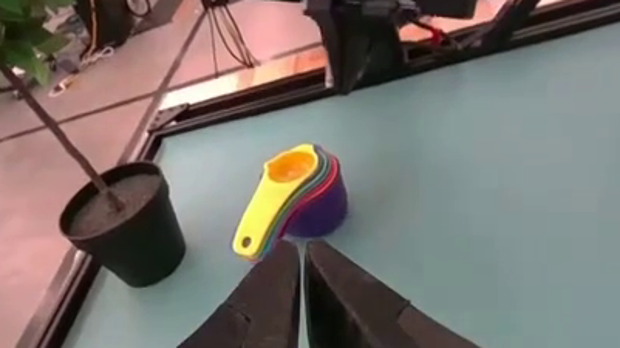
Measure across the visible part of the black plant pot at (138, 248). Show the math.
True size ≈ 9.4 cm
Edge pixels: (89, 252), (171, 203)
Size in the image = √((171 - 89)² + (252 - 203)²) = 96 px
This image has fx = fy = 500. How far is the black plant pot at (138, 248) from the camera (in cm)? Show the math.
Distance = focal length · true size / size in the image = 500 · 9.4 / 96 = 49.0 cm
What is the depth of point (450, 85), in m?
0.623
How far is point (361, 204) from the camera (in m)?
0.518
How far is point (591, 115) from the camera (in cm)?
49.4
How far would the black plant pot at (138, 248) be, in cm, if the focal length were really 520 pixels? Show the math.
Distance = focal length · true size / size in the image = 520 · 9.4 / 96 = 50.9 cm
